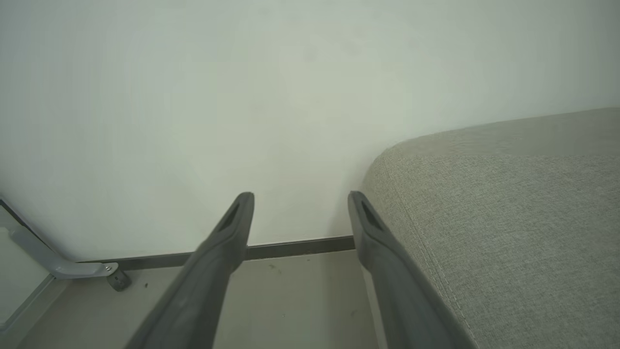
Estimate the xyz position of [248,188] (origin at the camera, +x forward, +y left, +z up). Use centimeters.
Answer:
(51.6, 13.5, 0.9)

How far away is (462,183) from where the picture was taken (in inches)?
9.60

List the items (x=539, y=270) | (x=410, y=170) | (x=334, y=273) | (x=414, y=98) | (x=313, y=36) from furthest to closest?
1. (x=334, y=273)
2. (x=414, y=98)
3. (x=313, y=36)
4. (x=410, y=170)
5. (x=539, y=270)

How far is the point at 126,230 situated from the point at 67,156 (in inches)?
8.58

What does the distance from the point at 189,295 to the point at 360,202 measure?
6.9cm

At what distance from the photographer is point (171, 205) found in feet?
1.821

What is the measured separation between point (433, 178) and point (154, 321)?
0.923ft

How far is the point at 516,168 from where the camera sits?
0.235 metres

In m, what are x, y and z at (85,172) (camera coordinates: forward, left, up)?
(0.506, 0.500, 0.043)

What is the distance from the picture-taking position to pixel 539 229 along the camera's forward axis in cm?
17.8

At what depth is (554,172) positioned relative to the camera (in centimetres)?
21.6

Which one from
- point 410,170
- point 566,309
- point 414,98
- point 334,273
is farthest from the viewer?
point 334,273

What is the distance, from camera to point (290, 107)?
414 millimetres

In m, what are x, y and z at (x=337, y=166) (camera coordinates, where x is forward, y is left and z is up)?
(0.478, -0.055, 0.053)

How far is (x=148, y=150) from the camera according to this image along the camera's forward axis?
47.1 centimetres

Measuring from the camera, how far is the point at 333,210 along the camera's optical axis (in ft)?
1.804

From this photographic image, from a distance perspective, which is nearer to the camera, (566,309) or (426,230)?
(566,309)

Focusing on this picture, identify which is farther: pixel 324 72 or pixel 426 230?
pixel 324 72

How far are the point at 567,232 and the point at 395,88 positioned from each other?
0.301m

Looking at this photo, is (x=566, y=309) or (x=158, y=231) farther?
(x=158, y=231)

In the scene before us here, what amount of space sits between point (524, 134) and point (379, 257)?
33.3 centimetres

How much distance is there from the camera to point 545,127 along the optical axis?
0.293 m
